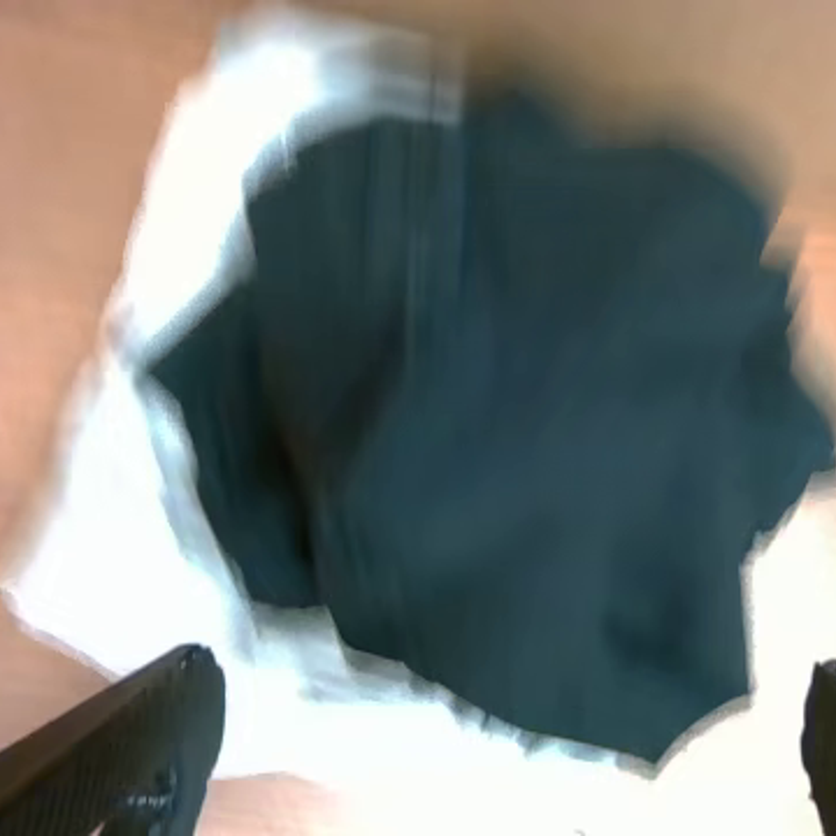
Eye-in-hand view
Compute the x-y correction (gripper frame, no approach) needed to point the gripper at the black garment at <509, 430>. 0.003 m left; 0.035 m down
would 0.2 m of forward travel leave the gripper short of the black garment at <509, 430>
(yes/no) no
